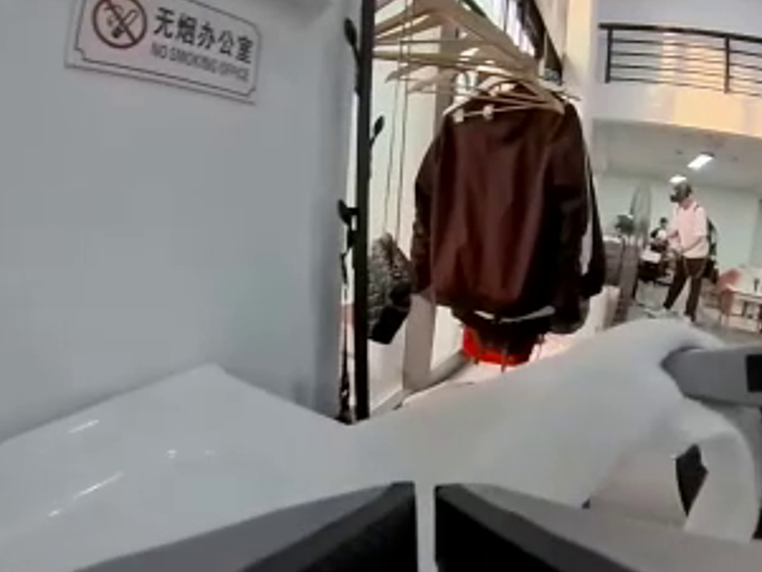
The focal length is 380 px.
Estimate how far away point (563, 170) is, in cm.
99.9
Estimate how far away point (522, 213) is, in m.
1.107
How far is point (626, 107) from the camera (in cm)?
416.7
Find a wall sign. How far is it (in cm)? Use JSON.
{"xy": [132, 26], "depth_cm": 30.7}
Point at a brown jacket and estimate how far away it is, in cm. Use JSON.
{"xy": [505, 229], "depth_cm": 115.1}
